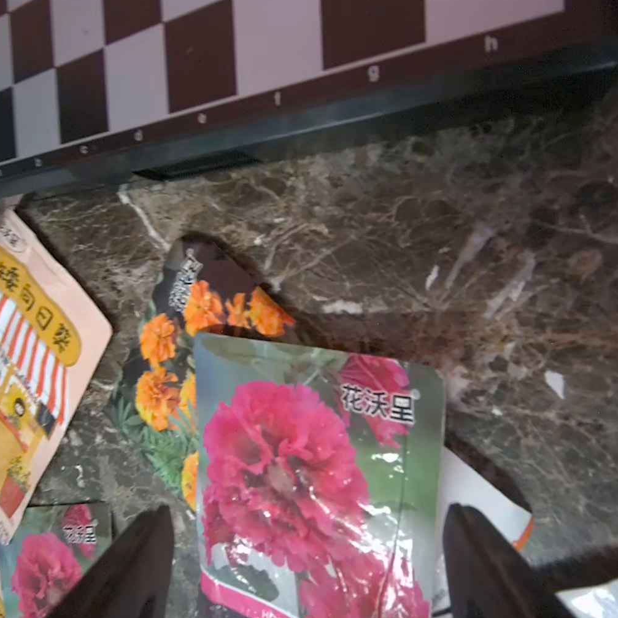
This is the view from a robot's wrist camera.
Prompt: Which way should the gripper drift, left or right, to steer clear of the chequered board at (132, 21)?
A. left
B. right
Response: B

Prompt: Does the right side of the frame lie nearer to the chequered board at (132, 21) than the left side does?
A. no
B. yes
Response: A

